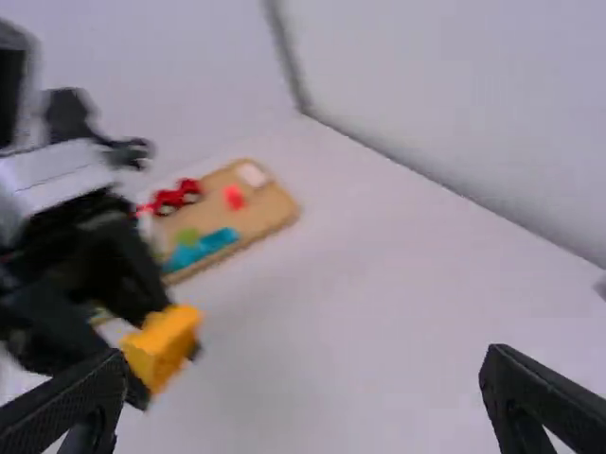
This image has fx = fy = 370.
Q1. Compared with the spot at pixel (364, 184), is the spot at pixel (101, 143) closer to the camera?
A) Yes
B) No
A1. A)

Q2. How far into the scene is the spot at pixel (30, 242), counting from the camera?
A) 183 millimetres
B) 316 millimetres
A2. A)

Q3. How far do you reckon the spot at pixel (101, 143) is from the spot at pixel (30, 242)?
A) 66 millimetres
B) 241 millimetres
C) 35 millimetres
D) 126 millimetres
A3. A)

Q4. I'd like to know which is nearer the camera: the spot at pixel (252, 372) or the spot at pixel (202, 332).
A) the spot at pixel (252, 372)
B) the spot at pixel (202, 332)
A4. A)

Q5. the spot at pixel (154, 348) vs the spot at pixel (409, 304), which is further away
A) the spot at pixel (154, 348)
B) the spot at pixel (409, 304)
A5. B)

